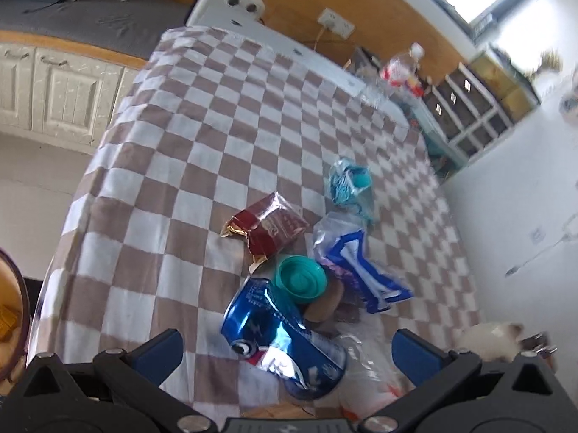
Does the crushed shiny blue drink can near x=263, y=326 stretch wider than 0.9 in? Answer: Yes
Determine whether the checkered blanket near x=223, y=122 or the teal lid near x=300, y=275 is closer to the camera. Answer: The teal lid
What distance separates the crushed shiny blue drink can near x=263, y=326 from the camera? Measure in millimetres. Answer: 219 mm
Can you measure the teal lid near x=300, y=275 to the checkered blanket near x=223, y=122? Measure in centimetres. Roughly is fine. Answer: 23 cm
